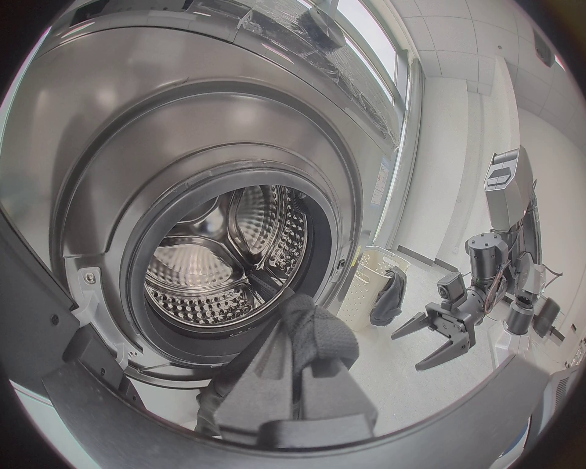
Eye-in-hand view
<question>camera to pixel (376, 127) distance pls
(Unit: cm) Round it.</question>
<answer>22 centimetres</answer>
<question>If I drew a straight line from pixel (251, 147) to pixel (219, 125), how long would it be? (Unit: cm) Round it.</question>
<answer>4 centimetres</answer>
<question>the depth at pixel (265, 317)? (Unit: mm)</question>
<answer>330 millimetres</answer>
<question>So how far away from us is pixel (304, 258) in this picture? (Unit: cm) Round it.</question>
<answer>35 centimetres</answer>
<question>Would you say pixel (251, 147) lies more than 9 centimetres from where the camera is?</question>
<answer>yes</answer>
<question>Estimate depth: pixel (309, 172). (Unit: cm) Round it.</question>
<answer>18 centimetres</answer>
